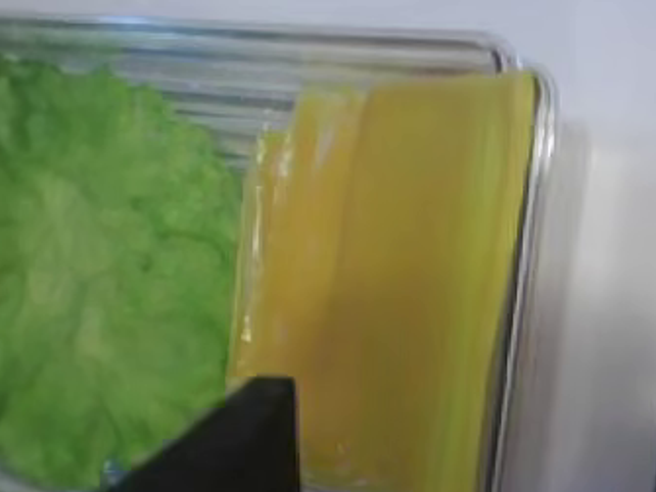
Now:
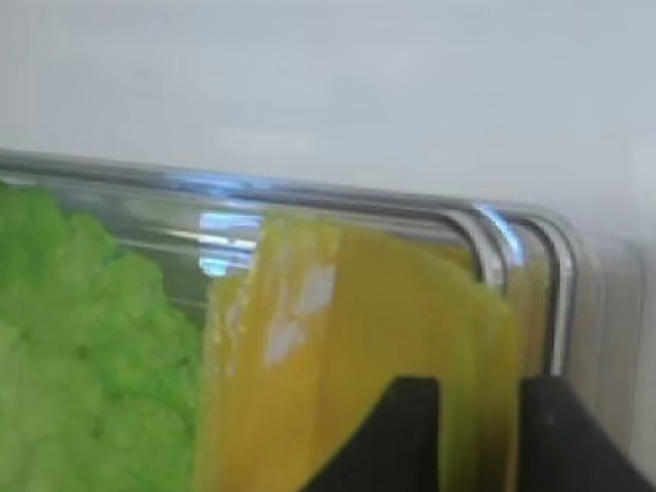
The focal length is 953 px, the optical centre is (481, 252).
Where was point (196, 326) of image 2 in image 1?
[238, 177]
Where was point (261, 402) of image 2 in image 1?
[303, 217]
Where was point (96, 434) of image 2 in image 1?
[147, 267]
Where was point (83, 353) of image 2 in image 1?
[137, 203]
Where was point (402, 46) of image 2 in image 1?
out of view
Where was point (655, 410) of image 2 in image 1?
[594, 240]
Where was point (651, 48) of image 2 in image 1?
out of view
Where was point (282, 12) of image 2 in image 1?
out of view
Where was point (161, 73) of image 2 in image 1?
out of view
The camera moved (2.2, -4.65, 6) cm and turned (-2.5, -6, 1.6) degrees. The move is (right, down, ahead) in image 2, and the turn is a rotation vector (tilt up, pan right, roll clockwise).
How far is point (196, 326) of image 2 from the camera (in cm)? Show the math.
Same point in image 1: (238, 177)
Lens distortion: small
With the camera's turn undone = (238, 177) rotated by (2.5, 6, -1.6) degrees = (339, 142)
Shift in y = 142 - 326 = -184 px
Pixels from centre = 142 - 252 = -110 px
Depth = (focal length × move down - pixels from centre × move ahead) / shift = (953 × (-4.65) - (-110) × 6) / (-184) = (-4431.45 - (-660)) / (-184) = -3771.45 / (-184) = 20.5 cm
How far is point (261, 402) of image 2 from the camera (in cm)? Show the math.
Same point in image 1: (303, 217)
Lens distortion: small
With the camera's turn undone = (303, 217) rotated by (2.5, 6, -1.6) degrees = (403, 180)
Shift in y = 180 - 402 = -222 px
Pixels from centre = 180 - 252 = -72 px
Depth = (focal length × move down - pixels from centre × move ahead) / shift = (953 × (-4.65) - (-72) × 6) / (-222) = (-4431.45 - (-432)) / (-222) = -3999.45 / (-222) = 18.0 cm
